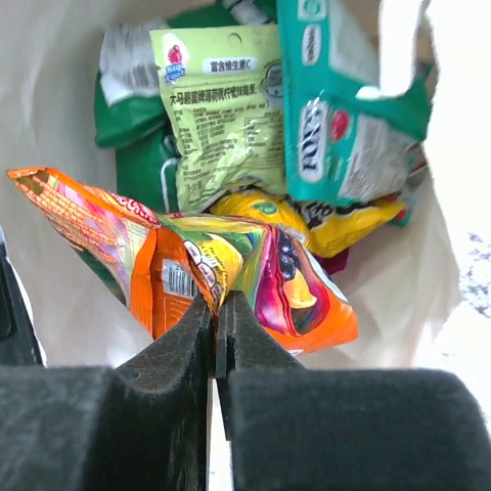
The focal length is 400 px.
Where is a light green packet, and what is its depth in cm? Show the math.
Position in the image: (218, 114)
Edge pixels: (214, 26), (226, 192)
Span in the image = √((226 − 214)² + (192 − 26)²) = 166 px
True span ≈ 8.7 cm
Distance from the camera = focal length × true span / span in the image = 400 × 8.7 / 166 = 21.0 cm
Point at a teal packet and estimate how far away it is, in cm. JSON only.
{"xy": [340, 123], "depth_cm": 22.8}
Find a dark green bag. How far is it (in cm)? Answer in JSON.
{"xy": [129, 139], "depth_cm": 22.3}
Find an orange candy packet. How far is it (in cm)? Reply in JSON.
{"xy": [304, 297], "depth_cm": 16.5}
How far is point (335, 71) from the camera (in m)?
0.217
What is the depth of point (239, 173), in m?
0.234
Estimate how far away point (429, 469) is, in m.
0.030
